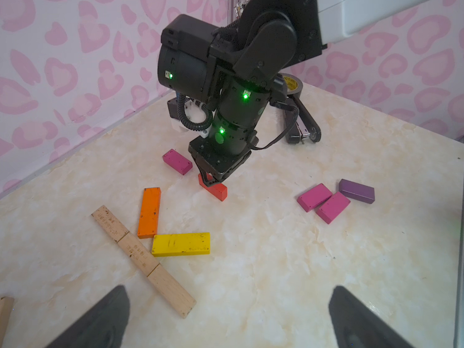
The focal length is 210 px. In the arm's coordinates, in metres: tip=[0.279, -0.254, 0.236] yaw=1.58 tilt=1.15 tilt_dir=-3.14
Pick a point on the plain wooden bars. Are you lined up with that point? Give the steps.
Plain wooden bars: at (131, 247)
Spot straight below the gripper: (227, 337)
Offset right in the picture ≈ -0.150 m
Offset up in the picture ≈ 0.107 m
Picture right, in the arm's axes = (cos(yaw), sin(yaw)) = (cos(1.58), sin(1.58)) = (-0.009, 1.000)
Picture up, in the arm's axes = (-sin(yaw), cos(yaw)) = (-1.000, -0.009)
Move = offset right × picture right + offset up × picture up = -0.150 × (-0.009, 1.000) + 0.107 × (-1.000, -0.009) = (-0.106, -0.151) m
Goal = tip + move = (0.279, -0.254) + (-0.106, -0.151) = (0.173, -0.405) m
Distance to move = √((-0.106)² + (-0.151)²) = 0.184 m
Lined up (within 0.02 m)? 0.184 ≥ 0.02, so no
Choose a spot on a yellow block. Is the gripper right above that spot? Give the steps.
Yellow block: at (181, 243)
Spot straight below the gripper: (227, 337)
Offset right in the picture ≈ -0.073 m
Offset up in the picture ≈ 0.113 m
Picture right, in the arm's axes = (cos(yaw), sin(yaw)) = (cos(1.58), sin(1.58)) = (-0.009, 1.000)
Picture up, in the arm's axes = (-sin(yaw), cos(yaw)) = (-1.000, -0.009)
Move = offset right × picture right + offset up × picture up = -0.073 × (-0.009, 1.000) + 0.113 × (-1.000, -0.009) = (-0.112, -0.074) m
Goal = tip + move = (0.279, -0.254) + (-0.112, -0.074) = (0.167, -0.328) m
Distance to move = √((-0.112)² + (-0.074)²) = 0.134 m
Lined up (within 0.02 m)? 0.134 ≥ 0.02, so no
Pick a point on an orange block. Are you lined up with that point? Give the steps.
Orange block: at (149, 212)
Spot straight below the gripper: (227, 337)
Offset right in the picture ≈ -0.135 m
Offset up in the picture ≈ 0.165 m
Picture right, in the arm's axes = (cos(yaw), sin(yaw)) = (cos(1.58), sin(1.58)) = (-0.009, 1.000)
Picture up, in the arm's axes = (-sin(yaw), cos(yaw)) = (-1.000, -0.009)
Move = offset right × picture right + offset up × picture up = -0.135 × (-0.009, 1.000) + 0.165 × (-1.000, -0.009) = (-0.164, -0.136) m
Goal = tip + move = (0.279, -0.254) + (-0.164, -0.136) = (0.115, -0.390) m
Distance to move = √((-0.164)² + (-0.136)²) = 0.213 m
Lined up (within 0.02 m)? 0.213 ≥ 0.02, so no
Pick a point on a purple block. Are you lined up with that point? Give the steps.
Purple block: at (356, 191)
Spot straight below the gripper: (227, 337)
Offset right in the picture ≈ 0.245 m
Offset up in the picture ≈ 0.209 m
Picture right, in the arm's axes = (cos(yaw), sin(yaw)) = (cos(1.58), sin(1.58)) = (-0.009, 1.000)
Picture up, in the arm's axes = (-sin(yaw), cos(yaw)) = (-1.000, -0.009)
Move = offset right × picture right + offset up × picture up = 0.245 × (-0.009, 1.000) + 0.209 × (-1.000, -0.009) = (-0.211, 0.243) m
Goal = tip + move = (0.279, -0.254) + (-0.211, 0.243) = (0.068, -0.011) m
Distance to move = √((-0.211)² + 0.243²) = 0.322 m
Lined up (within 0.02 m)? 0.322 ≥ 0.02, so no
